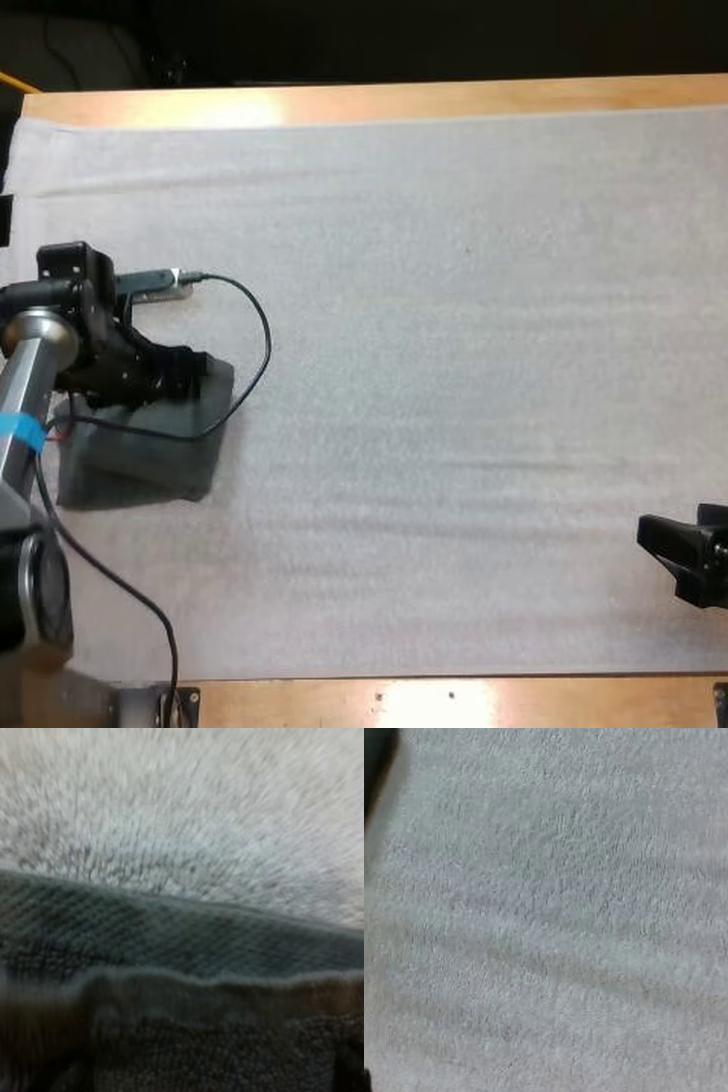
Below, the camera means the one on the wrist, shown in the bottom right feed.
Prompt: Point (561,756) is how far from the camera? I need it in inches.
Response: ~16.8 inches

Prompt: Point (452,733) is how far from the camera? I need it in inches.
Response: ~18.8 inches

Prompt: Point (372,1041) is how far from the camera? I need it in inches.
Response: ~18.6 inches

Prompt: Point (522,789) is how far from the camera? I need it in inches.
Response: ~17.3 inches

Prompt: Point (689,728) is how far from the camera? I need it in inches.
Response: ~15.2 inches

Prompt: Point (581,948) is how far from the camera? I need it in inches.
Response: ~15.8 inches

